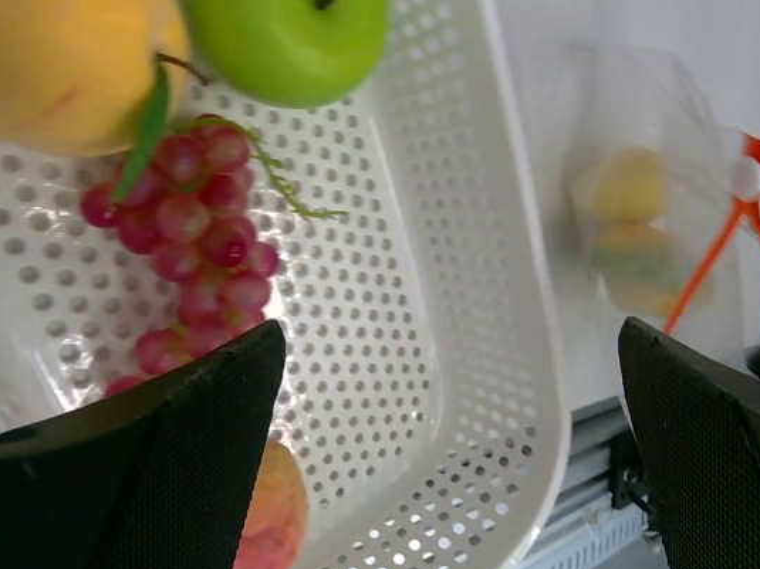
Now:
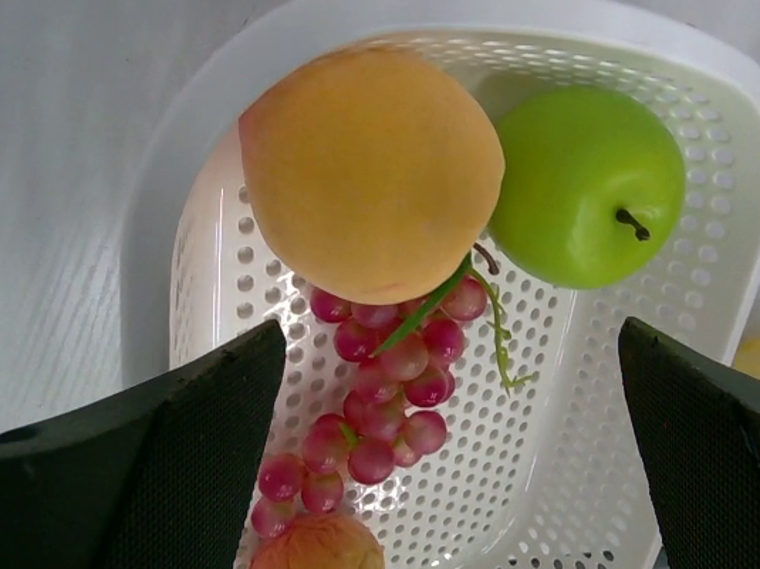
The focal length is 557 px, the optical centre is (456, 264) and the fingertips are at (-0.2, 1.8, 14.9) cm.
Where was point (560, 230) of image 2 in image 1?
[271, 39]
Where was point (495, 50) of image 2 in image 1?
out of view
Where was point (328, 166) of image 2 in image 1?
out of view
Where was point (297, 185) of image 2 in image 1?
out of view
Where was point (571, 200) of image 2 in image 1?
[262, 1]
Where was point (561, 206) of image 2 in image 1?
[257, 12]
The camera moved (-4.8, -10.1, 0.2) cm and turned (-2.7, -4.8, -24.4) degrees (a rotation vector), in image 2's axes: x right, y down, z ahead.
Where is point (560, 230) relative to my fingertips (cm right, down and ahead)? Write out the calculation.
In image 1: (271, 39)
Lens distortion: small
With the camera's turn undone = (271, 39) rotated by (2.7, 4.8, 24.4) degrees = (431, -35)
Parallax in y = -35 - 230 = -265 px
Pixels from centre = -35 - 264 = -299 px
Depth = (focal length × move down - pixels from centre × move ahead) / parallax = (557 × (-10.1) - (-299) × 0.2) / (-265) = (-5625.7 - (-59.8)) / (-265) = -5565.9 / (-265) = 21.0 cm
Right of the camera = (x - centre x) × depth / focal length = (560 - 456) × 21.0 / 557 = 3.9 cm
Down from the camera = (y - centre y) × depth / focal length = (230 - 264) × 21.0 / 557 = -1.3 cm
From the fingertips = (right, down, depth) - fingertips = (3.9, -1.3, 21.0) - (-0.2, 1.8, 14.9) = (4.1, -3.1, 6.1) cm
Between the fingers? no
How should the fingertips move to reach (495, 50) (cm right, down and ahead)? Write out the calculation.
In image 1: out of view, so can't triangulate
Depth by eye ≈ 16.7 cm
Right of the camera = (x - centre x) × depth / focal length = (495 - 456) × 16.7 / 557 = 1.2 cm
Down from the camera = (y - centre y) × depth / focal length = (50 - 264) × 16.7 / 557 = -6.4 cm
From the fingertips = (right, down, depth) - fingertips = (1.2, -6.4, 16.7) - (-0.2, 1.8, 14.9) = (1.4, -8.2, 1.8) cm
Between the fingers? no
